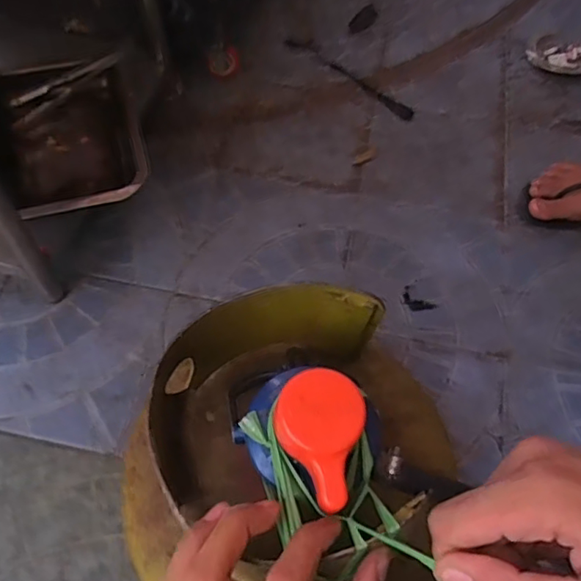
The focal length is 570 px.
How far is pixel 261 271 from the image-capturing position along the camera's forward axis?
2.256ft

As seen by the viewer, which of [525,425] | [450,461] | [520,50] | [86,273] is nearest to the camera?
[450,461]

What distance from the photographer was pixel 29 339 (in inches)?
25.06

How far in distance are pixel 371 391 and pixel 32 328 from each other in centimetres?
41.2

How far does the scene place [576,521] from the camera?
0.207 metres

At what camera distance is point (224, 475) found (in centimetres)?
39.1

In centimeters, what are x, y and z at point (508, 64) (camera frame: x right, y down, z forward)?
(34.2, -35.5, 89.6)

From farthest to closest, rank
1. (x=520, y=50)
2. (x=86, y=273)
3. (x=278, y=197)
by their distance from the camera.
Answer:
(x=520, y=50) → (x=278, y=197) → (x=86, y=273)

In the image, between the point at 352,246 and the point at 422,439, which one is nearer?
the point at 422,439

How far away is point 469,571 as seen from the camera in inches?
8.77

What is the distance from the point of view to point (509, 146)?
0.820 m

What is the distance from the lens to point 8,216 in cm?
53.8

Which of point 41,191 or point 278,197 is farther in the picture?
point 278,197

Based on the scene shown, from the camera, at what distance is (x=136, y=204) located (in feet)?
2.429

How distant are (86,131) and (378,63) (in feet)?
1.521

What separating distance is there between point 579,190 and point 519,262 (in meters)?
0.136

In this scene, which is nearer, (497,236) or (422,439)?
(422,439)

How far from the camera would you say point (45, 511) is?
552 mm

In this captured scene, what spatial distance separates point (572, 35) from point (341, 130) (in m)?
0.478

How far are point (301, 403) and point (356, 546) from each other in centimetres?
7.4

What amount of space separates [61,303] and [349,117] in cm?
48.2

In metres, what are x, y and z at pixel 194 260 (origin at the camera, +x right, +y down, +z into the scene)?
(-0.119, -0.037, 0.700)

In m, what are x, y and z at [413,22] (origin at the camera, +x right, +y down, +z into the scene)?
(0.204, -0.446, 0.946)
